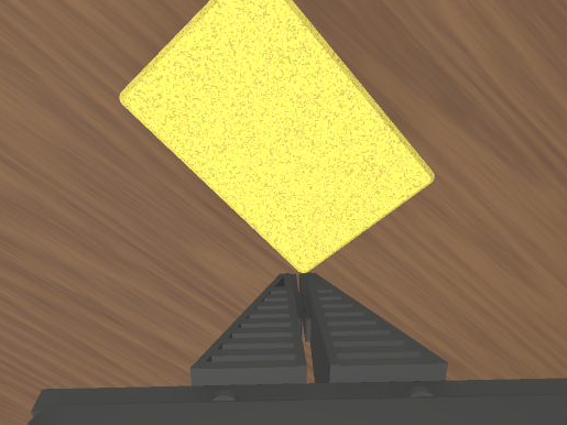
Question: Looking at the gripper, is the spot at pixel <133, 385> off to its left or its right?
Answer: left

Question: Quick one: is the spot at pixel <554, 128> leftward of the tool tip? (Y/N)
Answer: N

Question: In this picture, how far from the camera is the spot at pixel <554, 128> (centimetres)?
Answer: 20.5

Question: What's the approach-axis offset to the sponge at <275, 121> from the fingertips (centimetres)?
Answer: 5.4

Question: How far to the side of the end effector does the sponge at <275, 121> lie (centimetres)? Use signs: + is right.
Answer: -0.4

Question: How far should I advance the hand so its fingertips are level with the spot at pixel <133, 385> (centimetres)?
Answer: 9.0

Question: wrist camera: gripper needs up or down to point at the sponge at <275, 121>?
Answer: up

